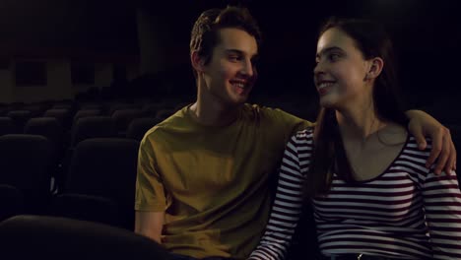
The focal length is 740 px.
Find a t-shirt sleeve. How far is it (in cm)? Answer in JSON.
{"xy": [149, 181], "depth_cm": 258.1}
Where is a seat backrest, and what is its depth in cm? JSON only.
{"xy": [105, 171], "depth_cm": 311.1}
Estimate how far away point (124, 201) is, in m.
3.056
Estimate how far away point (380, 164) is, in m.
2.289
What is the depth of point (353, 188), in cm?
230.5
